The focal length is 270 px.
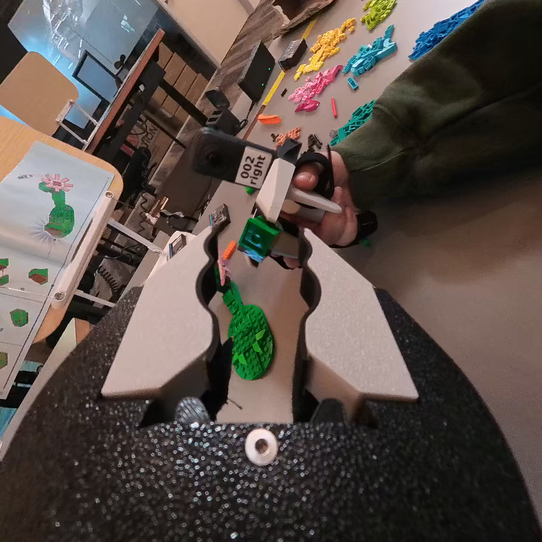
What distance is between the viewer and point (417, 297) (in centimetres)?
23.6

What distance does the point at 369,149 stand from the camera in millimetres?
243

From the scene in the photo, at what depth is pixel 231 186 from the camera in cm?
53.5

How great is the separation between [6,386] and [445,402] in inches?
19.59

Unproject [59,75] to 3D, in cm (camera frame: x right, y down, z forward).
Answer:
(-105.3, -96.9, 125.0)

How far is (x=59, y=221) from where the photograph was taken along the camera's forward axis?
0.41 m

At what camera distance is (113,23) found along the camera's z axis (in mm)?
2908

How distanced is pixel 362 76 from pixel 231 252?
333mm

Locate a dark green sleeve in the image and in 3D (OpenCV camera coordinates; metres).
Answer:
[460, 91], at (0.139, -0.133, 0.202)

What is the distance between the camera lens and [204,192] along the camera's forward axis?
0.65 meters

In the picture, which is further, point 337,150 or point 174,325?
point 337,150

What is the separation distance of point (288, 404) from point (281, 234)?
0.17m

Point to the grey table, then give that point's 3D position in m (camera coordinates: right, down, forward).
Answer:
(460, 319), at (0.139, 0.036, 0.211)

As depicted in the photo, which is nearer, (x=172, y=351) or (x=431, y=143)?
(x=172, y=351)

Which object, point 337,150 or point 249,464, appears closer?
point 249,464

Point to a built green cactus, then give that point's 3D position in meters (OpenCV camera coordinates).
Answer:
(250, 337), at (-0.026, 0.078, 0.327)

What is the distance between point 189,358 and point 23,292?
454 mm

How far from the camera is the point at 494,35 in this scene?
0.615 ft

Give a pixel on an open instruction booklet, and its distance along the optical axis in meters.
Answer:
(4, 267), 0.369 meters

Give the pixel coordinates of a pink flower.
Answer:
(223, 267)

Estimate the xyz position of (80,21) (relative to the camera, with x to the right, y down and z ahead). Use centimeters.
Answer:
(-208.6, -272.3, 273.9)

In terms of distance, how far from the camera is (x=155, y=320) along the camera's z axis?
80 millimetres
